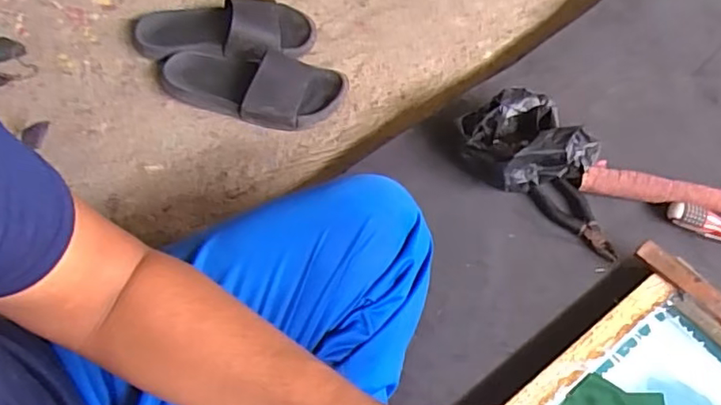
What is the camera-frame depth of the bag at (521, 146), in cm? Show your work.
Edge pixels: (462, 141), (597, 141)
Real span across the line of sight ≈ 18.8 cm
Span in pixels = 597 − 462 = 135 px
Focal length ≈ 590 px
Distance = focal length × real span / span in pixels = 590 × 18.8 / 135 = 82.2 cm
